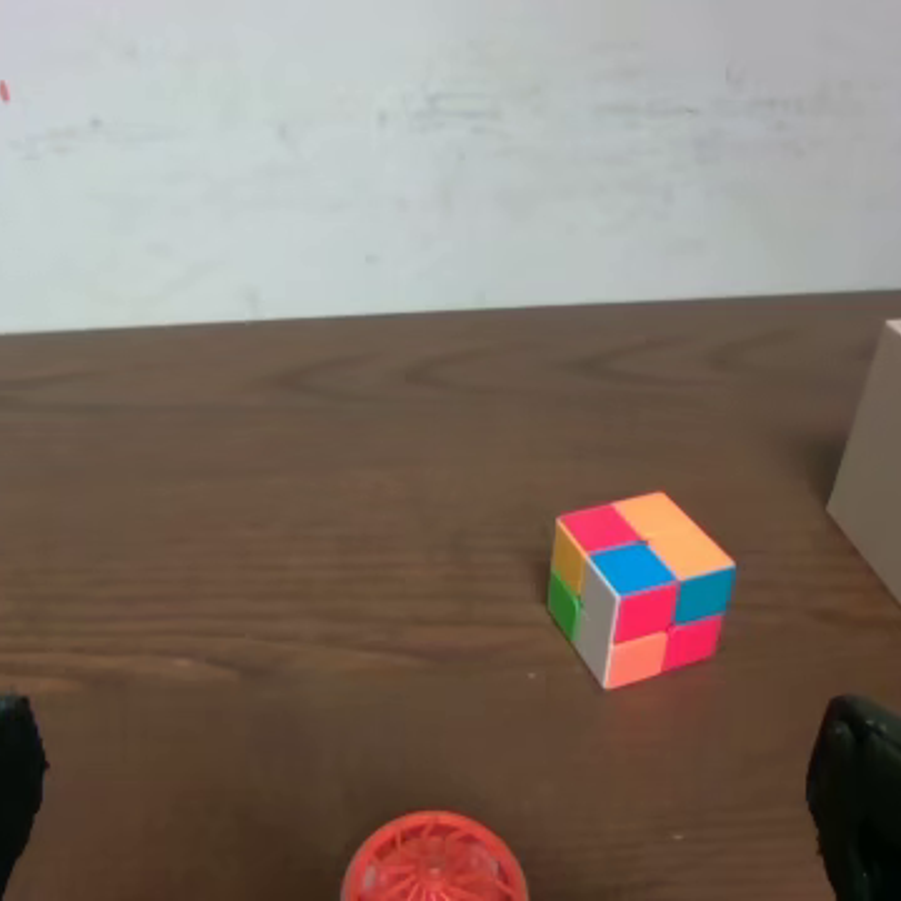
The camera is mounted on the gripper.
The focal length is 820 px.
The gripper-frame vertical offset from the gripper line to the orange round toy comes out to 5 inches down.
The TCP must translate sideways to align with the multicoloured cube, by 3 inches to the right.
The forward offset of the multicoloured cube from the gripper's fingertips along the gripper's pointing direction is 7 inches.
